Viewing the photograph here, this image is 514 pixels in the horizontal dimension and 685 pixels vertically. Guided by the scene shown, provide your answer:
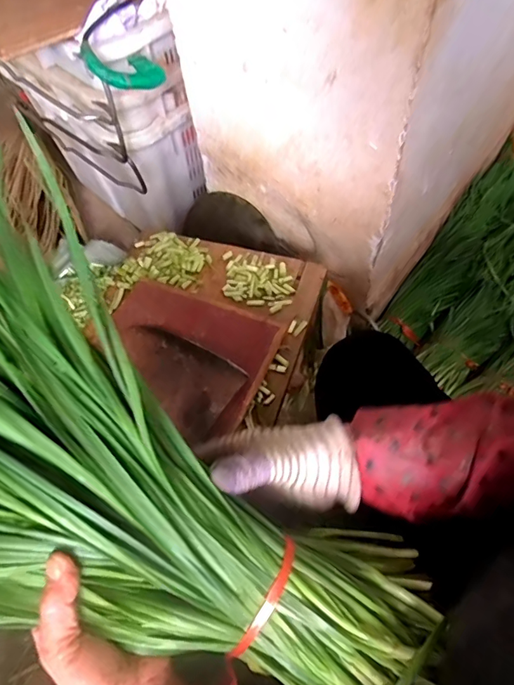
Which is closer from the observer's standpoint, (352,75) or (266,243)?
(352,75)

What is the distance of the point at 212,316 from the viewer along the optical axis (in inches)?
27.08

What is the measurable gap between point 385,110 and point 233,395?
0.388m

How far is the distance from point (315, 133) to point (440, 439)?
0.461m

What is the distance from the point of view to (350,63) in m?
0.536

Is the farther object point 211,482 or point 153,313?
point 153,313

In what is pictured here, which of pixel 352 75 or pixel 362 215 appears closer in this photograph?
pixel 352 75

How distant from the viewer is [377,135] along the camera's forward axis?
58.2 cm

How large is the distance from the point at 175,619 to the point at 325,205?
604 millimetres

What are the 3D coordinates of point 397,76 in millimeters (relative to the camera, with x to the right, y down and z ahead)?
(151, -285, 510)

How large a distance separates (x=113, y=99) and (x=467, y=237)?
2.307ft

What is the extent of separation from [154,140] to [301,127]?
294 mm

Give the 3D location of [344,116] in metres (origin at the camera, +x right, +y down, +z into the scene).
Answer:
(0.110, -0.282, 0.594)

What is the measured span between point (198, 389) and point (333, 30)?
1.463 feet

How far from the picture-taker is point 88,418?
0.298m

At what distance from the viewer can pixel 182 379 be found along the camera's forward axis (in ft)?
2.084

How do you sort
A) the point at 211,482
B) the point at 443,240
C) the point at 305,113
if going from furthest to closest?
the point at 443,240 > the point at 305,113 > the point at 211,482

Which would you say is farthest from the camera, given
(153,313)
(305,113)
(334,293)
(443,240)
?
(443,240)

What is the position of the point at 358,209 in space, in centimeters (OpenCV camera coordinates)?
(15.0, -19.6, 70.1)

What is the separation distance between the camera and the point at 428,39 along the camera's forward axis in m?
0.467

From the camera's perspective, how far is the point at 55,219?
101.5cm

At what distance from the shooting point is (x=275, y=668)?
309 millimetres

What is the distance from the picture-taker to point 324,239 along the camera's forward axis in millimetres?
798
